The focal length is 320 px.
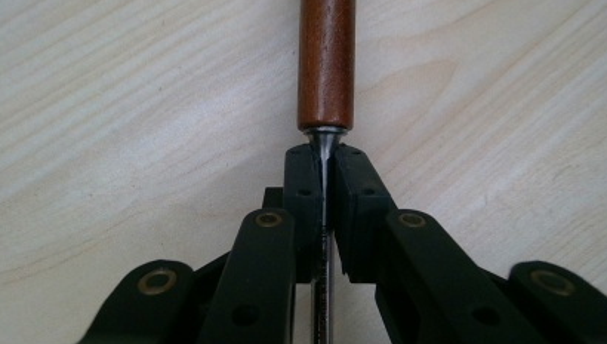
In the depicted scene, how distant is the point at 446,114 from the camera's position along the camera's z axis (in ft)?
0.414

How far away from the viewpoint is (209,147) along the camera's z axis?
12.3cm

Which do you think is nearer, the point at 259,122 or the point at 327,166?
the point at 327,166

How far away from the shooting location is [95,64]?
0.412ft

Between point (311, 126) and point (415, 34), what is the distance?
69 millimetres

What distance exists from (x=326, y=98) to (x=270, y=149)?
3.9 centimetres

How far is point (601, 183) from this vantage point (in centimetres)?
12.5

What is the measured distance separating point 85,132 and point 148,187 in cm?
3.3

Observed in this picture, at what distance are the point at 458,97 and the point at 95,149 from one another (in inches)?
5.61

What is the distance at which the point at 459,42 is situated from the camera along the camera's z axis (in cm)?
12.9

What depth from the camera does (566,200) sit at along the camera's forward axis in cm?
12.4

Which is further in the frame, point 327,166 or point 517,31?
point 517,31

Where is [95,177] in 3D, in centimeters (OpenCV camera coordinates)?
(-7.9, 0.2, 12.1)

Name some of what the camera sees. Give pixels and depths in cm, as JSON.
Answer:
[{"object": "thin metal shaft", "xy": [326, 141], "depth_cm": 9.7}, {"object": "reddish-brown wooden handle", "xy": [326, 61], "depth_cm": 9.2}]

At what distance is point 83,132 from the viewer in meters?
0.122

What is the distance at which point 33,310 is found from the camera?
115 mm

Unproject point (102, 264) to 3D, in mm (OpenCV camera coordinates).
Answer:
(-74, 34, 117)
